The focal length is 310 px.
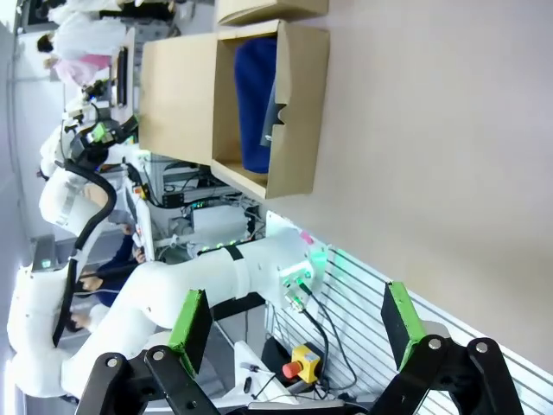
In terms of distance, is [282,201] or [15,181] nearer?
[282,201]

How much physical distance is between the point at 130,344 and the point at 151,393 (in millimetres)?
527

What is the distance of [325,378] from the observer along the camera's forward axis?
2.485ft

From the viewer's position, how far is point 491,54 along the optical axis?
22.2cm

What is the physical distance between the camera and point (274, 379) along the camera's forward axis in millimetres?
781

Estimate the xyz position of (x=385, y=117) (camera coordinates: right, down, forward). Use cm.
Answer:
(12.7, -11.2, 33.9)

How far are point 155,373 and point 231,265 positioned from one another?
0.55 meters

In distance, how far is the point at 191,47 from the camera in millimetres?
465

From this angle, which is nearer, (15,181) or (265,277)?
(265,277)

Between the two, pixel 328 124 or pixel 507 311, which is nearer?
pixel 507 311

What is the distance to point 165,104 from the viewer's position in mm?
526

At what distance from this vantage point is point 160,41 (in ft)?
1.61

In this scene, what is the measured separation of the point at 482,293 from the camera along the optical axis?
0.28 meters

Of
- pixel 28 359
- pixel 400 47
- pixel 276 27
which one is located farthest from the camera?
pixel 28 359

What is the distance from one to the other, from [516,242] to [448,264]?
87 millimetres

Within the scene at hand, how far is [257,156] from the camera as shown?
434 millimetres

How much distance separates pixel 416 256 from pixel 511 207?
0.431 feet

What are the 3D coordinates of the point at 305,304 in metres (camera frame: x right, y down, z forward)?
(0.068, 0.215, 0.716)

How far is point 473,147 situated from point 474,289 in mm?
152

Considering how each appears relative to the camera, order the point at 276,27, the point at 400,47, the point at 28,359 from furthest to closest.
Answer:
the point at 28,359 > the point at 276,27 > the point at 400,47

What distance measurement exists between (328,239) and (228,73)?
31.6 cm

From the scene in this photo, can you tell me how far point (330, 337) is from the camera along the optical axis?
714mm

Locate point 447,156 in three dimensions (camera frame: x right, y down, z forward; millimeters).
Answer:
(178, -59, 291)
